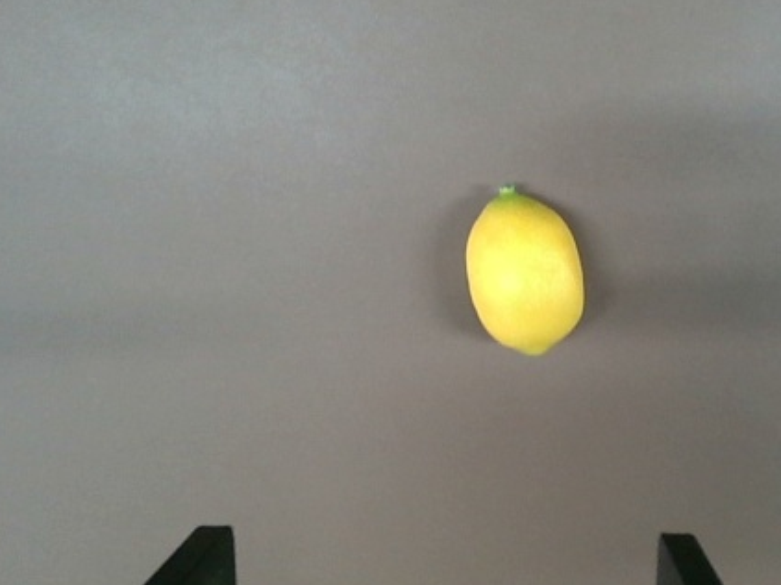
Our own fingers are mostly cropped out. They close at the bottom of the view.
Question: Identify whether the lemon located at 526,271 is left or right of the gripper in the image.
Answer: right

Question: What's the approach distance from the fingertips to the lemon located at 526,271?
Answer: 0.214 m

